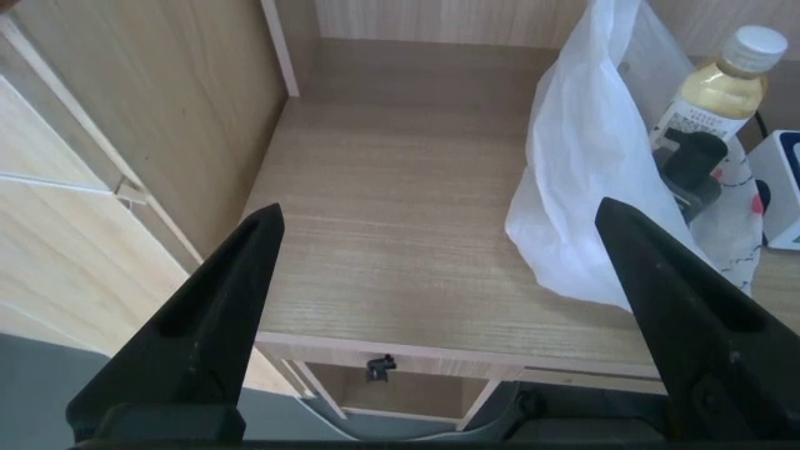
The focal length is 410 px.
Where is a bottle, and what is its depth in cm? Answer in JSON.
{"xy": [718, 99], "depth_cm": 35.4}
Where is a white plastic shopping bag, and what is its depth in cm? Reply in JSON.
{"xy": [606, 88], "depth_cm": 34.9}
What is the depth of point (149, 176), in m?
0.34
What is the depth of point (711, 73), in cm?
35.4
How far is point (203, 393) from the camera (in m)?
0.08
